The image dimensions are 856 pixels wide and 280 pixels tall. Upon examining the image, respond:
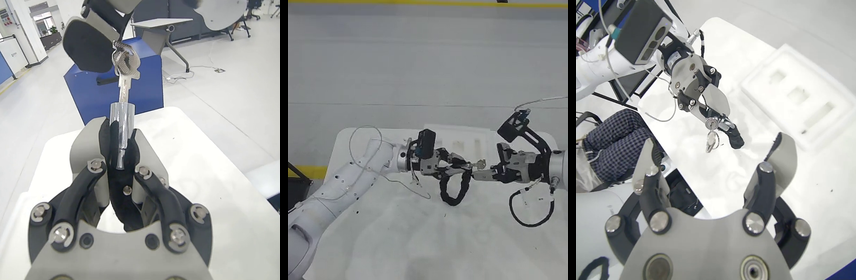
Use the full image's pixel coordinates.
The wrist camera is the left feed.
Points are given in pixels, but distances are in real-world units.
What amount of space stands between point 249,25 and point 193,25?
2.015 metres

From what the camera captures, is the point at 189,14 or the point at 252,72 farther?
the point at 189,14

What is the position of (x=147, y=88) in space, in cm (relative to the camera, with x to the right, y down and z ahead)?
(3.3, -22.3, 67.1)

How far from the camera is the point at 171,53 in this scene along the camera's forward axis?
342.7cm

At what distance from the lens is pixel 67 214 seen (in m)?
0.064

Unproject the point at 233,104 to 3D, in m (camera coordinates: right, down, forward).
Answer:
(0.995, -0.374, 1.722)

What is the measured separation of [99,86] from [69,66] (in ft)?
13.574

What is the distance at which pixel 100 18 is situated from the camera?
0.143 metres

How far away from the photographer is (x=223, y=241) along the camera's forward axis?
0.307m

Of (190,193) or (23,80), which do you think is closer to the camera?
(190,193)

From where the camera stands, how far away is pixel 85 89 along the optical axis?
63.6 cm

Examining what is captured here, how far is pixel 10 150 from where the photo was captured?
158.9cm

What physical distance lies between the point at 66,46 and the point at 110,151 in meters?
0.126

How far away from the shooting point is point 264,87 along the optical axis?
6.251ft

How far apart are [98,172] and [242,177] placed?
43.0 centimetres

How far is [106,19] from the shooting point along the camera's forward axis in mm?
149

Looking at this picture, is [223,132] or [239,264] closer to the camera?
[239,264]

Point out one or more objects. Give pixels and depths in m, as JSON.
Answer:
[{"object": "silver key", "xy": [126, 70], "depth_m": 0.120}, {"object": "lock", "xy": [123, 120], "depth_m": 0.110}, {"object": "blue cabinet", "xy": [146, 88], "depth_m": 0.669}]
